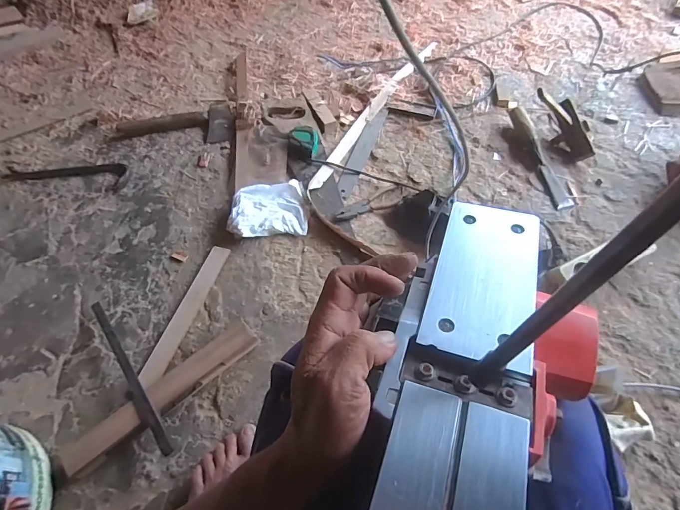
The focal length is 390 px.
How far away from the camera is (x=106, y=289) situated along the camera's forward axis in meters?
0.754

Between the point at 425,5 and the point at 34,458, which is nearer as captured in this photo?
the point at 34,458

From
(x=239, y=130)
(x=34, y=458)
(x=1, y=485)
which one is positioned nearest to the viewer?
(x=1, y=485)

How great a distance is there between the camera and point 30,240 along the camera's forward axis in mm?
822

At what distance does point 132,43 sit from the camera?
46.74 inches

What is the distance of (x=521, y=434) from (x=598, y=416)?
14.6 centimetres

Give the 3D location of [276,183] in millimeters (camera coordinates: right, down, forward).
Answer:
(-138, -156, 849)

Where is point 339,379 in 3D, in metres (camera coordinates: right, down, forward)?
(0.000, 0.073, 0.228)

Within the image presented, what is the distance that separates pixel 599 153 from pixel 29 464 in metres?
1.225

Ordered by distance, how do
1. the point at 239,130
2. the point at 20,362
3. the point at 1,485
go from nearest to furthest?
the point at 1,485
the point at 20,362
the point at 239,130

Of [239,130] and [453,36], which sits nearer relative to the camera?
[239,130]

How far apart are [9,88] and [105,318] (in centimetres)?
86.2

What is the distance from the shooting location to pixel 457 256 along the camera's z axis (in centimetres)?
31.6

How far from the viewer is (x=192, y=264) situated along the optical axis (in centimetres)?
77.7

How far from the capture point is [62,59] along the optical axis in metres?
1.170

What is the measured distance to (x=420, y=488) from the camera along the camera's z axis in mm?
208

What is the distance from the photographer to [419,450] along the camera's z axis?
0.724 feet

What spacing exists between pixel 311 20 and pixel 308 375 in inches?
51.30

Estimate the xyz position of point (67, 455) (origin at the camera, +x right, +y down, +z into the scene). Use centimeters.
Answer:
(-41.0, 30.1, 58.7)

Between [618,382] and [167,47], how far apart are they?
1.387 m

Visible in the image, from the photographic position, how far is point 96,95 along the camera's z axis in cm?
106.4

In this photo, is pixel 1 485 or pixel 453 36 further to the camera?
pixel 453 36

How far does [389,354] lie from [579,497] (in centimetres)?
18.6
